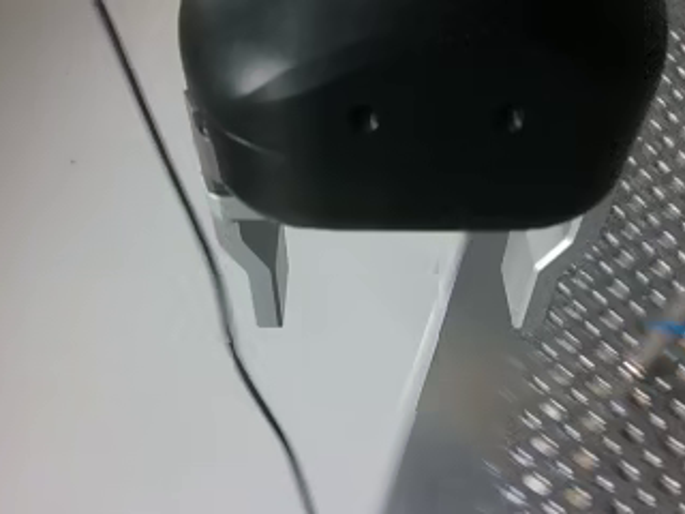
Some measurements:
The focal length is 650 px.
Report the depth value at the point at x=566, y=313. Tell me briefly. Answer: Estimated at 37.2 cm.
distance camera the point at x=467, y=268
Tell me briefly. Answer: The camera is 39.4 cm from the point at x=467, y=268.
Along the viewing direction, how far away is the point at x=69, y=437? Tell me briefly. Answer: 40.0 cm or so.
